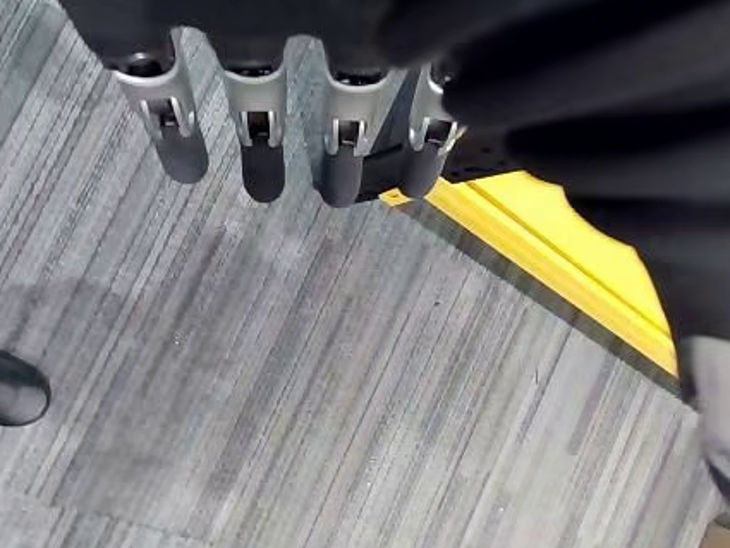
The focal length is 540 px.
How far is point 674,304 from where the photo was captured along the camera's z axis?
8.8cm

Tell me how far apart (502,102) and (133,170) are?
0.574m

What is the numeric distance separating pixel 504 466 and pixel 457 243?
360mm

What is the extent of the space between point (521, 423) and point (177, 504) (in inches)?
20.66

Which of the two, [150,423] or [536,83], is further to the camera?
[150,423]

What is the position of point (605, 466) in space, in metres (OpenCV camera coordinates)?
(0.407, 0.331, 0.941)

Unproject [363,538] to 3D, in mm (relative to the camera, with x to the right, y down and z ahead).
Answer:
(-2, 372, 727)

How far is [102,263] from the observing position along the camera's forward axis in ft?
1.834

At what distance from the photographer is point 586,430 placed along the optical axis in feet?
2.983

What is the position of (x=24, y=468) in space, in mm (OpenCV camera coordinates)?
(-363, 207, 525)

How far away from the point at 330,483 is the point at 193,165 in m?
0.622

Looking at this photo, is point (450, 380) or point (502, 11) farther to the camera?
point (450, 380)

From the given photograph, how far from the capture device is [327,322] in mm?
680

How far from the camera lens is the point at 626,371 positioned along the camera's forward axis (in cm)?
93.7

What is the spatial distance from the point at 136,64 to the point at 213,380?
551 millimetres

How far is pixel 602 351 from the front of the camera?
90.7 centimetres

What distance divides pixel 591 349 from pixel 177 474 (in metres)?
0.663

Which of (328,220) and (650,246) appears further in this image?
(328,220)

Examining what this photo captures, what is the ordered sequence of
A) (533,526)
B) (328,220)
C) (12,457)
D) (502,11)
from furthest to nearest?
(533,526) > (328,220) > (12,457) > (502,11)

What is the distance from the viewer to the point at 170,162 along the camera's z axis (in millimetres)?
157

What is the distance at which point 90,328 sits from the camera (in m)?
0.553

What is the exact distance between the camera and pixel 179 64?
119 millimetres

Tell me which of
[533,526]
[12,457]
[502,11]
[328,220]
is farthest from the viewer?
[533,526]
